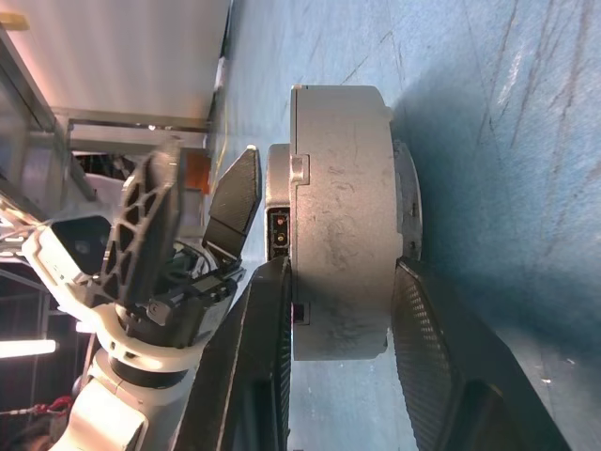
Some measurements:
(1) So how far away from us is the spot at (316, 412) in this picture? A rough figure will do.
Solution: It's roughly 0.22 meters from the lens.
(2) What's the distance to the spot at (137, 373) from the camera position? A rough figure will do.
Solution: 0.20 meters or so.
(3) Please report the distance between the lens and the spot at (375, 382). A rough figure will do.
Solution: Roughly 0.16 meters.
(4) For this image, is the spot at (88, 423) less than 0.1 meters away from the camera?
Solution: no
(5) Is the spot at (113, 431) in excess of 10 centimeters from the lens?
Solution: yes
